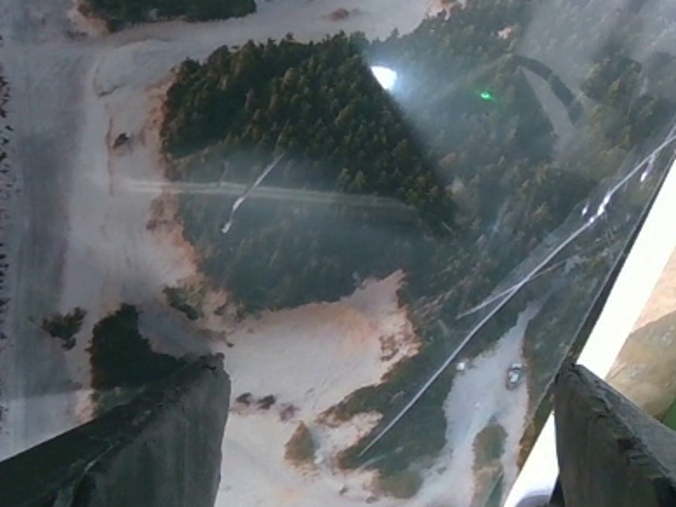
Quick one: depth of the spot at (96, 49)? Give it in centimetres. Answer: about 10.2 cm
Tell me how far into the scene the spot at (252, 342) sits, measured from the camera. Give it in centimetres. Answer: about 15.0 cm
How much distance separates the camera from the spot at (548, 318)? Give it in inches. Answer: about 7.3 in
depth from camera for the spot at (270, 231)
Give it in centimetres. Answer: about 13.3 cm
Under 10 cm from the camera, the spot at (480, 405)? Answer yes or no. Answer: no
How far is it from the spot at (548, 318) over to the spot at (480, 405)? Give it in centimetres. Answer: about 3.2 cm
